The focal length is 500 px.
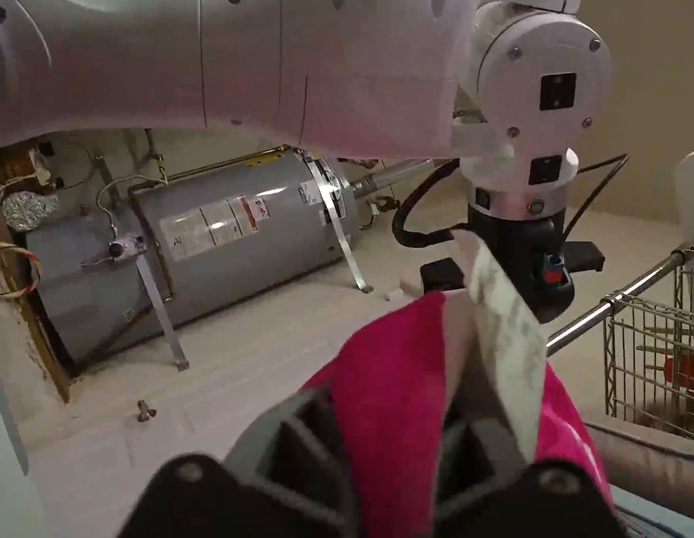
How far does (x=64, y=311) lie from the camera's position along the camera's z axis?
5.963ft

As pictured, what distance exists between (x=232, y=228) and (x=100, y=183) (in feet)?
2.10

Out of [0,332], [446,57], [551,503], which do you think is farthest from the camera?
[0,332]

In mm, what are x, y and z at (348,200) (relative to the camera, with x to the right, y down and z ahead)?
(2, -332, 2378)

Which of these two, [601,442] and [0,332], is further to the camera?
[0,332]

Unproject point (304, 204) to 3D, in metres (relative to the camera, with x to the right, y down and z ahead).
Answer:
(-0.202, -0.302, 2.271)

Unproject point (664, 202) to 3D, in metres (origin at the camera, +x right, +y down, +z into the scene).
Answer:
(1.455, -0.296, 2.083)

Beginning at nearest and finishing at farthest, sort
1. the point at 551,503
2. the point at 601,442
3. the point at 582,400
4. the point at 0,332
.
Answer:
the point at 551,503
the point at 601,442
the point at 582,400
the point at 0,332

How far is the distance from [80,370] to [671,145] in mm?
2720

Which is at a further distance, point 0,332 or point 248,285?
point 248,285

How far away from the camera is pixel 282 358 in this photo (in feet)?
6.31

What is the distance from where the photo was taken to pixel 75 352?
1.95 metres

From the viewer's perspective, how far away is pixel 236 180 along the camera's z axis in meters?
2.22

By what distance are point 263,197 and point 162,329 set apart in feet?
2.40

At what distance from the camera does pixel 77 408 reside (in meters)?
1.83

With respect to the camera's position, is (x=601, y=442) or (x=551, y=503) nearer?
(x=551, y=503)

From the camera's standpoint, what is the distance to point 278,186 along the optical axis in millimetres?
2250

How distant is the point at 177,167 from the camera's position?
2.37 m

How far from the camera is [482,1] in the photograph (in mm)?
243

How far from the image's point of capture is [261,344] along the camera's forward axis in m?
2.03

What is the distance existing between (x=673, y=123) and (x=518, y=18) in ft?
7.10

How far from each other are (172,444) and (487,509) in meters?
1.71

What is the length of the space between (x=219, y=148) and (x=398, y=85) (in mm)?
2429
